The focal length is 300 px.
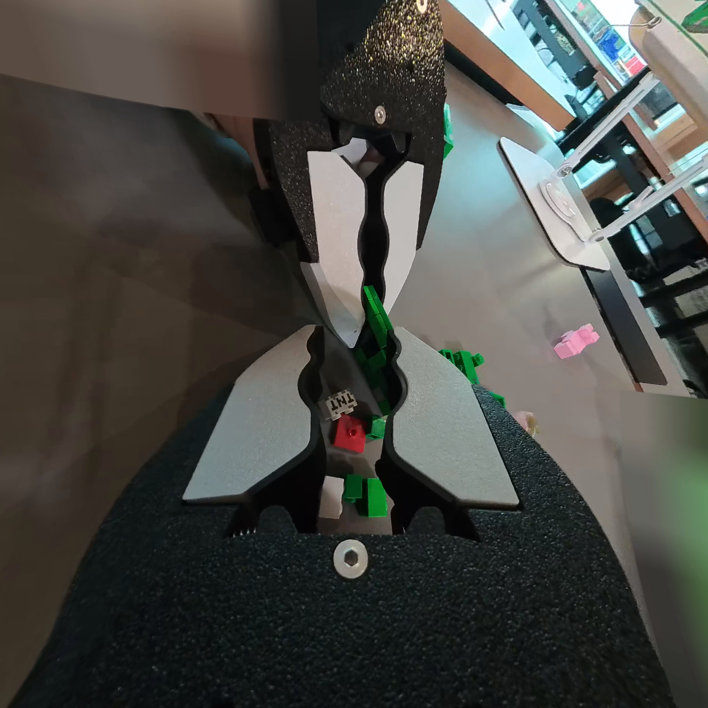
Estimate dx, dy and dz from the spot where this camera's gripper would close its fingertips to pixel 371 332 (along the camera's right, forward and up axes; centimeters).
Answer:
(0.9, 1.4, 0.1)

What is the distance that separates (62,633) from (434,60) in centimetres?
19.7

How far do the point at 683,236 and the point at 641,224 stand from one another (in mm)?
811

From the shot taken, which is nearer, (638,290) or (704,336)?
(638,290)

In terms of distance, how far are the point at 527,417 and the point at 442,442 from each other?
163mm

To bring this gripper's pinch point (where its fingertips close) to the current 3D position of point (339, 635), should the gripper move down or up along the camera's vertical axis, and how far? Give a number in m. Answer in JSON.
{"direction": "down", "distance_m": 0.049}

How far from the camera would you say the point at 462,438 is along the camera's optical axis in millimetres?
76

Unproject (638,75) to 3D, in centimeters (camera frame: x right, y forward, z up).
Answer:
(127.3, 132.7, 124.3)

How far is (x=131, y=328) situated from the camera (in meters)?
0.123

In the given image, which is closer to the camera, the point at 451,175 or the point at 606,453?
the point at 606,453

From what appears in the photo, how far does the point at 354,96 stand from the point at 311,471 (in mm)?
130

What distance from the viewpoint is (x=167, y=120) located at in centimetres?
17.1

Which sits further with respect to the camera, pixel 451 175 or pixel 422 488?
pixel 451 175

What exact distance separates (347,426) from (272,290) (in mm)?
83

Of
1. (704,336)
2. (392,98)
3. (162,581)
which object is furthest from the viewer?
(704,336)

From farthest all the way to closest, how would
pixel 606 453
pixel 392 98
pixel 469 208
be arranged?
pixel 469 208 → pixel 606 453 → pixel 392 98

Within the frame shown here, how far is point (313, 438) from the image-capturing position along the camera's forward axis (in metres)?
0.075

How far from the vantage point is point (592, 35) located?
10.196 feet

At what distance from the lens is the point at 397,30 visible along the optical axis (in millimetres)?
111

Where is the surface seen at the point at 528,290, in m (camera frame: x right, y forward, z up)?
(0.180, 0.307, 0.065)

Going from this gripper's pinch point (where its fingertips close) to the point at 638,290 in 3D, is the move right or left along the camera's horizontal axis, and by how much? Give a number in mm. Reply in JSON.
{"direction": "right", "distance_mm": 1648}

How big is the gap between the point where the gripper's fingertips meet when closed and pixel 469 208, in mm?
256

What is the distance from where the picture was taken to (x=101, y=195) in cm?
13.7

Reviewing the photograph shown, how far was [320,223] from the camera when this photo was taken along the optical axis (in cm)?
12.3

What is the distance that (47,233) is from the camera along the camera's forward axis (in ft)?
0.397

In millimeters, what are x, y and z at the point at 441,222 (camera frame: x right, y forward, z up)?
(81, 274, 121)

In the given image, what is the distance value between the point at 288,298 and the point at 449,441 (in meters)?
0.120
